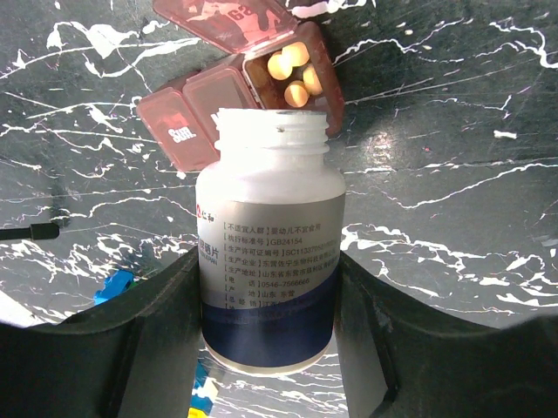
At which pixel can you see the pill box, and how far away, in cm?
[218, 96], 13.6 cm

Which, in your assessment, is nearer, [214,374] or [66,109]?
[66,109]

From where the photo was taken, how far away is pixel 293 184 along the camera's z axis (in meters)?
0.096

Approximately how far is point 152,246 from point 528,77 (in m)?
0.261

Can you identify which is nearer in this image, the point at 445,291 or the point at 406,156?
the point at 406,156

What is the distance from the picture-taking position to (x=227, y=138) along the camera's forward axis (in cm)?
10.1

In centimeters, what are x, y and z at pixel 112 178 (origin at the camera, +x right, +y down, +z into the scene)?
(-10.9, -2.2, 23.1)

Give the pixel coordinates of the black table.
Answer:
(453,131)

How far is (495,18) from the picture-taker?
0.365ft

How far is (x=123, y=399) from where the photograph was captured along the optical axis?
2.62 inches

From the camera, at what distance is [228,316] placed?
0.108 meters

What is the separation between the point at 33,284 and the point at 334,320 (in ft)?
1.507

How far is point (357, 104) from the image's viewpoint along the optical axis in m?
0.146

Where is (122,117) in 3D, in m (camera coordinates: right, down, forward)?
(-0.084, -0.053, 0.189)

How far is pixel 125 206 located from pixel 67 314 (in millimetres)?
342

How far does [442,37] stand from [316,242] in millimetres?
87

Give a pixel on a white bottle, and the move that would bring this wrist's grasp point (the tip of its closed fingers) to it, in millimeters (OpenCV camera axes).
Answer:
(268, 244), offset (1, -9, -52)

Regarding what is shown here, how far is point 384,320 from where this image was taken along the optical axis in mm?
76

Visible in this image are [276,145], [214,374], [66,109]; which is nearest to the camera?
[276,145]

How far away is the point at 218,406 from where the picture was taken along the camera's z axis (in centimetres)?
62.0
